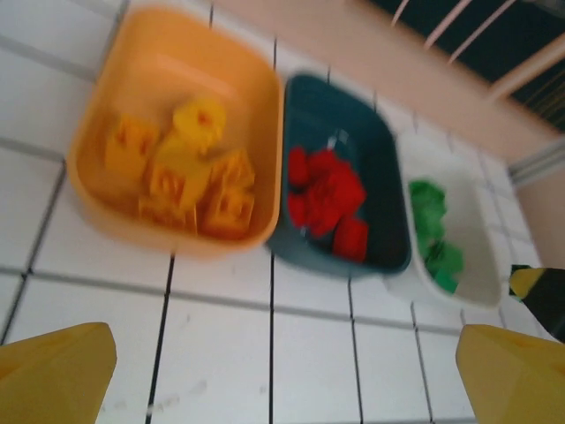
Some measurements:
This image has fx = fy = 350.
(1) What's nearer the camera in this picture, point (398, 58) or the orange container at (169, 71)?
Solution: orange container at (169, 71)
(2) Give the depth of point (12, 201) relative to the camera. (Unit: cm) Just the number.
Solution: 26.0
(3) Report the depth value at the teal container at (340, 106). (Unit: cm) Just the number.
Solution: 45.9
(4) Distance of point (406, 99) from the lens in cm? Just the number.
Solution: 62.6
